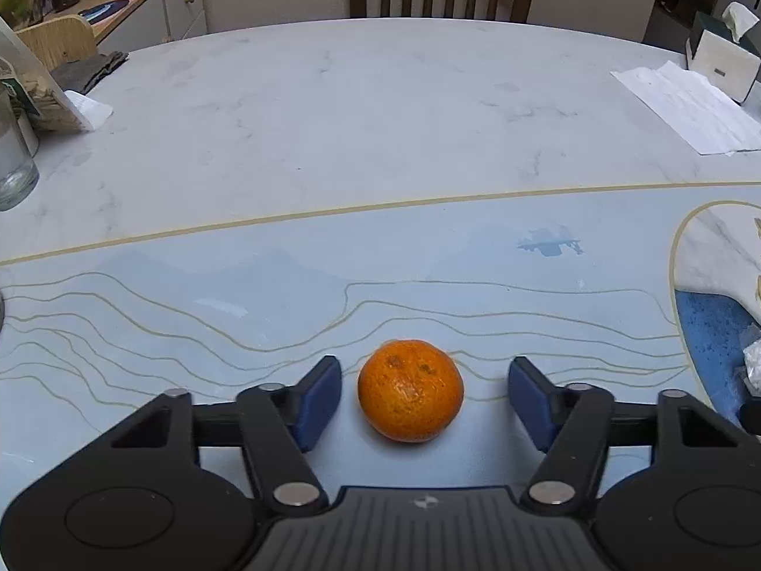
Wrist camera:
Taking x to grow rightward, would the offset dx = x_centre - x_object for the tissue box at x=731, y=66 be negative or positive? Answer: negative
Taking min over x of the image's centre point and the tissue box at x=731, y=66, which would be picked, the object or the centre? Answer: the centre
